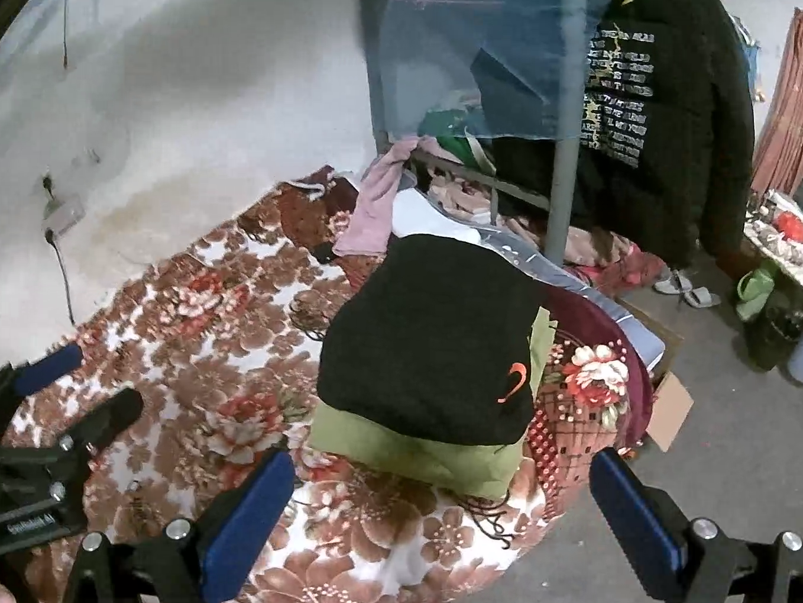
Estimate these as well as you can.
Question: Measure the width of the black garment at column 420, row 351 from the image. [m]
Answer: 0.28 metres

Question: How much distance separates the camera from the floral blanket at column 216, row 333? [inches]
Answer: 33 inches

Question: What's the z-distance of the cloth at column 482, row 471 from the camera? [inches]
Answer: 17 inches

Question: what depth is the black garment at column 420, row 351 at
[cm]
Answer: 46 centimetres

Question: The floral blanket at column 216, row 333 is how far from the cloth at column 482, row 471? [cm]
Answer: 79 centimetres

